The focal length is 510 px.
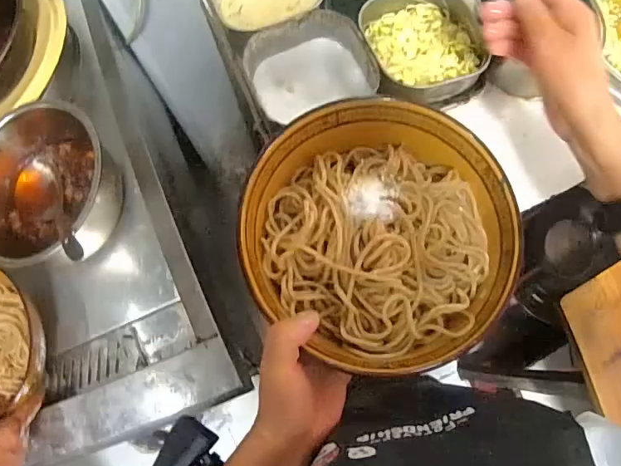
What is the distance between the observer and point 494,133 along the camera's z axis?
46.2 cm

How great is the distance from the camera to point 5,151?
0.558 metres

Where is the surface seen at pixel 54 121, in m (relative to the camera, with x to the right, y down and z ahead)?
(-0.327, -0.143, 0.584)

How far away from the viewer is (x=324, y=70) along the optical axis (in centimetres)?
45.5

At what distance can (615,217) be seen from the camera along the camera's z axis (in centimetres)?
29.5

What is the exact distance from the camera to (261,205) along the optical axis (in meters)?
0.370

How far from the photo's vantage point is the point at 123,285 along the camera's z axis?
0.592m

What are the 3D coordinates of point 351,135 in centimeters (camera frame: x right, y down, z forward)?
(3.2, -7.4, 38.7)

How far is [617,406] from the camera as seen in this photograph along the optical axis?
512 millimetres

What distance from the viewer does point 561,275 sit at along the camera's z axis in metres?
1.015

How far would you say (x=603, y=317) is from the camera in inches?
20.96

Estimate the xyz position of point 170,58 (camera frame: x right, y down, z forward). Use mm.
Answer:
(-251, -315, 858)
